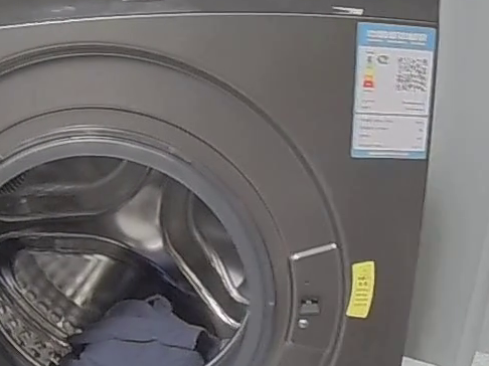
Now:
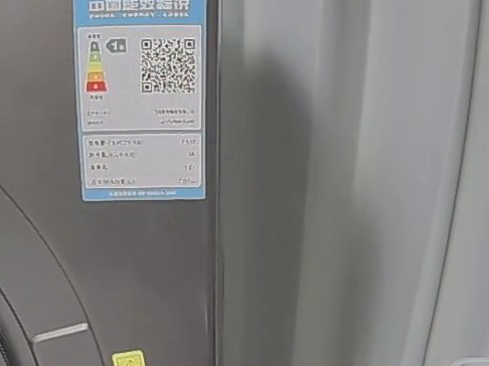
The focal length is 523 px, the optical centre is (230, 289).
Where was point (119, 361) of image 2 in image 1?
[356, 269]
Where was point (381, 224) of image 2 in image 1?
[445, 205]
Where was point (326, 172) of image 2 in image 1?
hidden
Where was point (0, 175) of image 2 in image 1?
[294, 137]
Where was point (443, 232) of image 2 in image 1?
out of view
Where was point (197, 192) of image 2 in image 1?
[421, 154]
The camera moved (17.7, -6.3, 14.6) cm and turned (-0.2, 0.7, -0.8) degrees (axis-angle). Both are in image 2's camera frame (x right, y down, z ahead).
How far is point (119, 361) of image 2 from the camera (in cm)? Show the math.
Match in image 1: (356, 269)
Lens distortion: small
Without the rotation = (356, 269) rotated by (0.2, -0.7, 0.8) degrees = (350, 269)
Parallax in x = 350 - 119 = 231 px
Pixels from centre = 350 - 230 = 120 px
Depth = (focal length * move right - pixels from centre * move ahead) / parallax = (523 * 17.7 - 120 * 14.6) / 231 = (9257.1 - 1752) / 231 = 7505.1 / 231 = 32.5 cm
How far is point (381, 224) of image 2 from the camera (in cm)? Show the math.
Match in image 1: (445, 205)
Lens distortion: too large to triangulate
Depth by eye: about 94.1 cm
